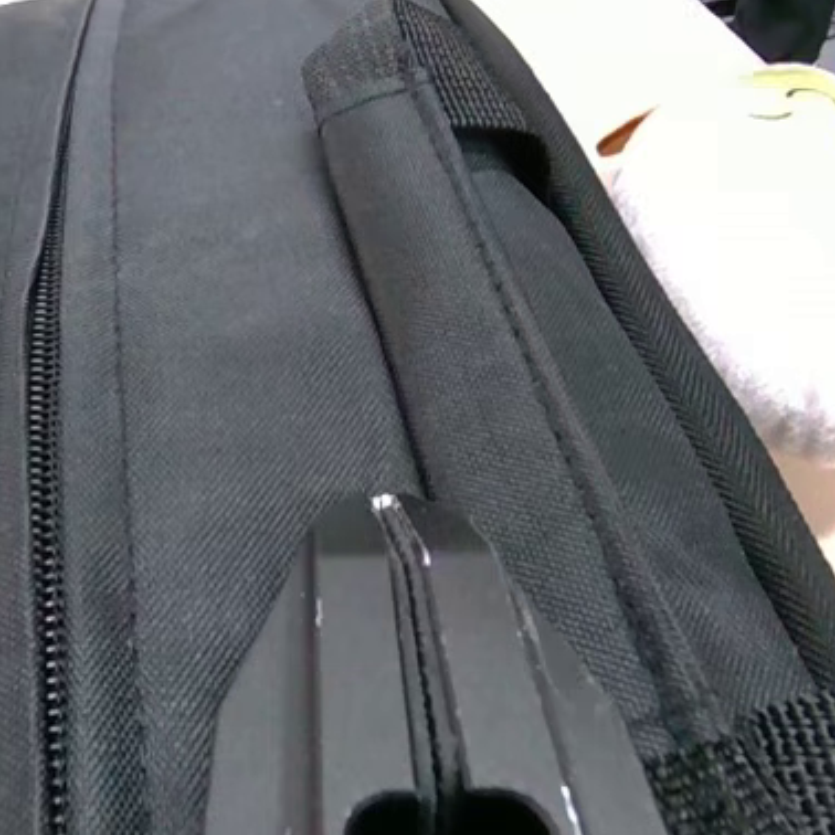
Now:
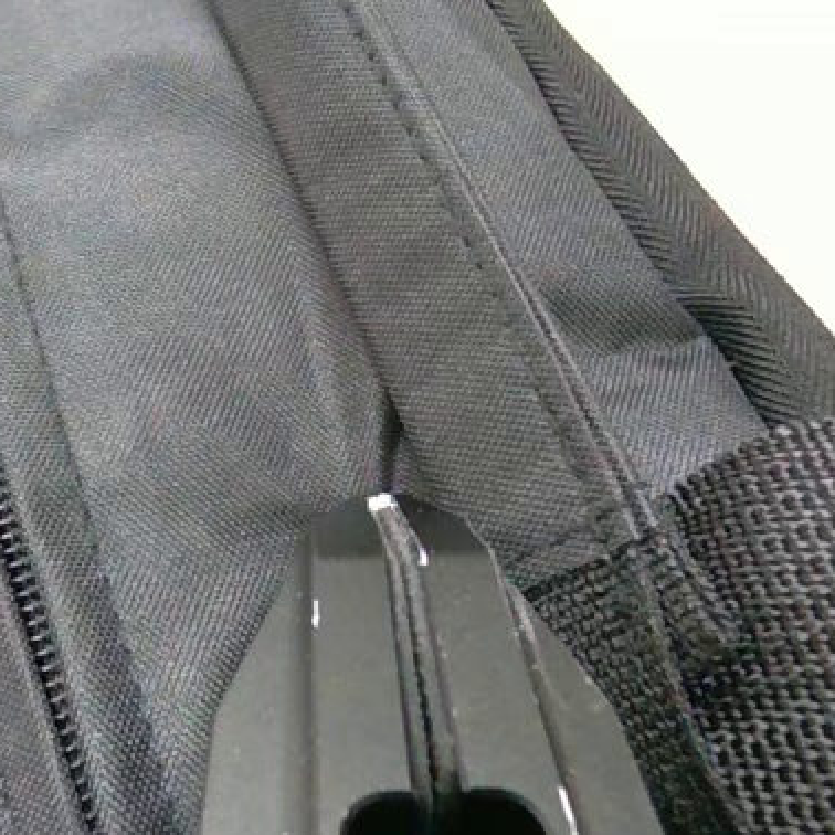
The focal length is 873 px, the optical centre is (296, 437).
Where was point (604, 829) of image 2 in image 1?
on the gripper
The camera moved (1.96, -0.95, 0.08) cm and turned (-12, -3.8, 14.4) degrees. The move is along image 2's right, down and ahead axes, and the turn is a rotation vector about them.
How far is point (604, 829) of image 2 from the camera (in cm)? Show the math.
In image 1: it moves with the camera, so can't triangulate
Depth ≈ 5.9 cm
